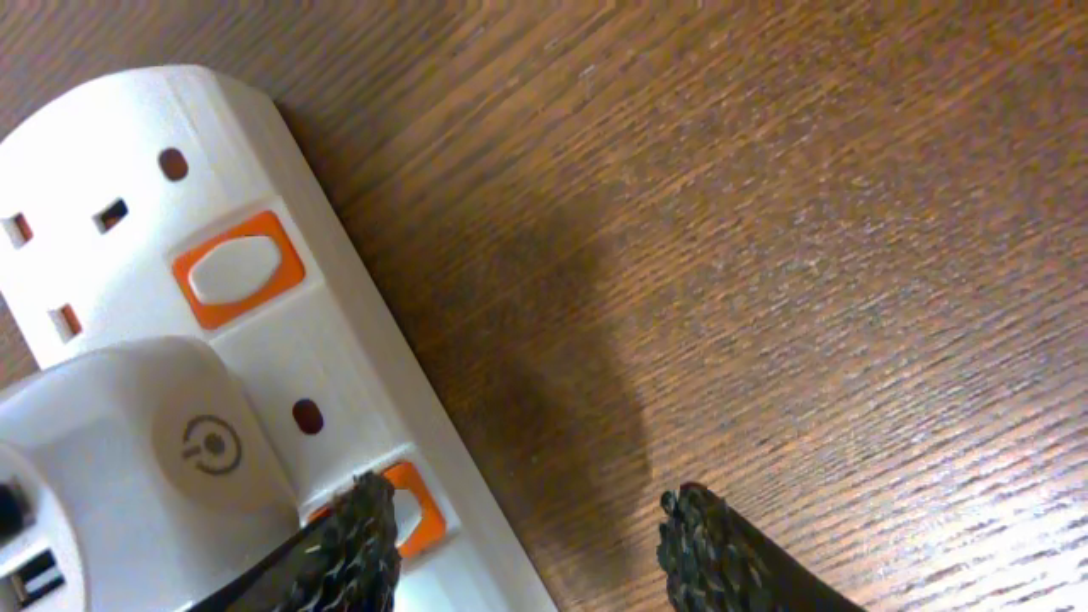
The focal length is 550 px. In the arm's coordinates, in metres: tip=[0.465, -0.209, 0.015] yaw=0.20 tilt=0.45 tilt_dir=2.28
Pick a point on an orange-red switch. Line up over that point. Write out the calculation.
Orange-red switch: at (420, 512)
Where the gripper would land: (562, 466)
Gap right in the image ≈ -0.022 m
Gap up in the image ≈ -0.004 m
Image right, in the arm's axes = (cos(yaw), sin(yaw)) = (cos(0.20), sin(0.20)) = (0.980, 0.199)
Image up, in the arm's axes = (-sin(yaw), cos(yaw)) = (-0.199, 0.980)
Move = gap right × image right + gap up × image up = -0.022 × (0.980, 0.199) + (-0.004) × (-0.199, 0.980) = (-0.021, -0.008) m
New position = tip + move = (0.465, -0.209) + (-0.021, -0.008) = (0.444, -0.217) m
Length of the move = √((-0.021)² + (-0.008)²) = 0.022 m
Lined up already (within 0.02 m)? 0.022 ≥ 0.02, so no
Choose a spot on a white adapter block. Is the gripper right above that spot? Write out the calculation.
White adapter block: at (145, 449)
Where the gripper would land: (562, 466)
Gap right in the image ≈ -0.047 m
Gap up in the image ≈ 0.016 m
Image right, in the arm's axes = (cos(yaw), sin(yaw)) = (cos(0.20), sin(0.20)) = (0.980, 0.199)
Image up, in the arm's axes = (-sin(yaw), cos(yaw)) = (-0.199, 0.980)
Move = gap right × image right + gap up × image up = -0.047 × (0.980, 0.199) + 0.016 × (-0.199, 0.980) = (-0.049, 0.006) m
New position = tip + move = (0.465, -0.209) + (-0.049, 0.006) = (0.416, -0.203) m
Length of the move = √((-0.049)² + 0.006²) = 0.049 m
Lined up (within 0.02 m)? 0.049 ≥ 0.02, so no
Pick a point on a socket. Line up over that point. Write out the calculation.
Socket: at (342, 342)
Where the gripper would land: (562, 466)
Gap right in the image ≈ -0.038 m
Gap up in the image ≈ 0.027 m
Image right, in the arm's axes = (cos(yaw), sin(yaw)) = (cos(0.20), sin(0.20)) = (0.980, 0.199)
Image up, in the arm's axes = (-sin(yaw), cos(yaw)) = (-0.199, 0.980)
Move = gap right × image right + gap up × image up = -0.038 × (0.980, 0.199) + 0.027 × (-0.199, 0.980) = (-0.043, 0.019) m
New position = tip + move = (0.465, -0.209) + (-0.043, 0.019) = (0.422, -0.190) m
Length of the move = √((-0.043)² + 0.019²) = 0.047 m
Lined up already (within 0.02 m)? 0.047 ≥ 0.02, so no
